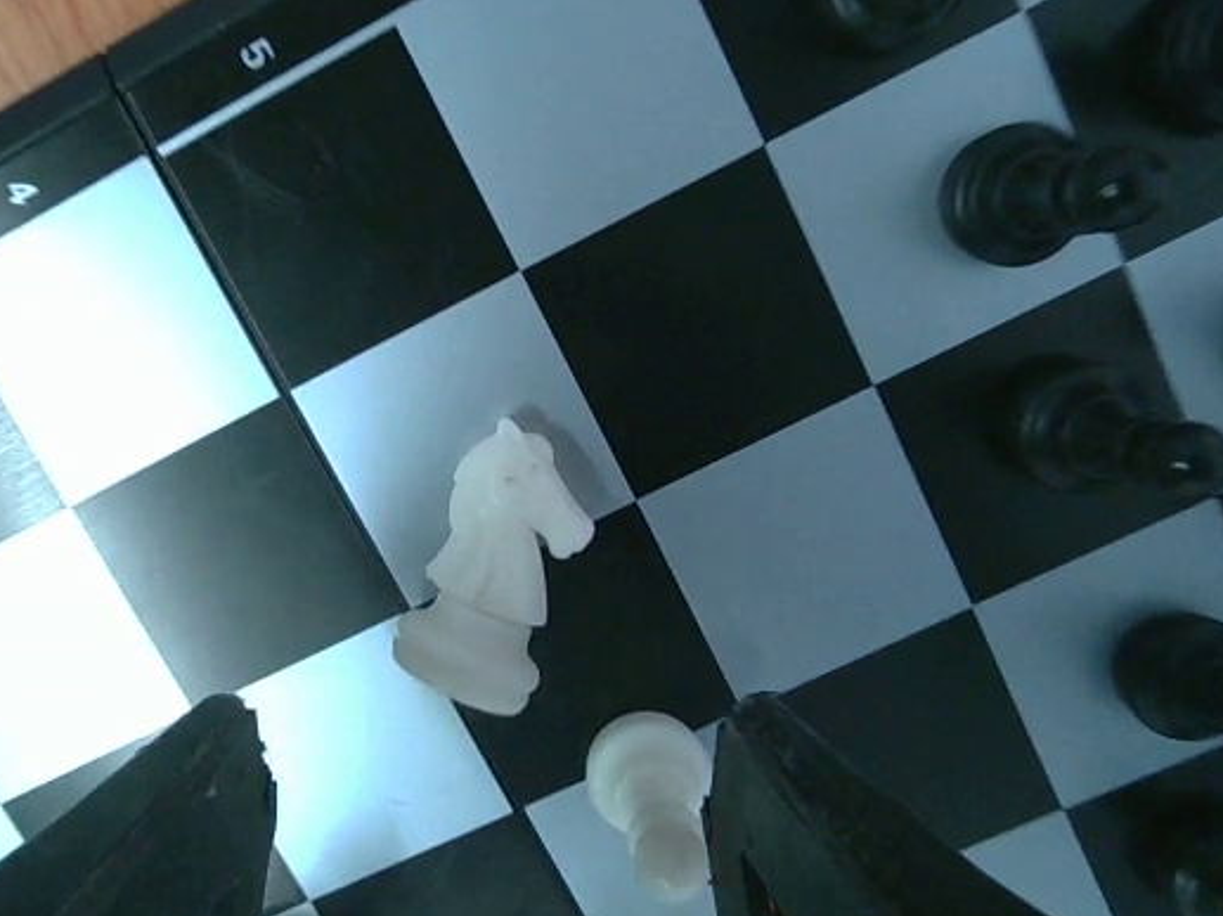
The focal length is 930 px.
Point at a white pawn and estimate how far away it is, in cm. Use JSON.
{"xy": [646, 763], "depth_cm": 11.2}
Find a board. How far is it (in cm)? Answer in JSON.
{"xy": [100, 415], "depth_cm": 11.6}
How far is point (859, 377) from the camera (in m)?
0.11
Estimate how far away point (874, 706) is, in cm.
11.8
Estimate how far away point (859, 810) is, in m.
0.07
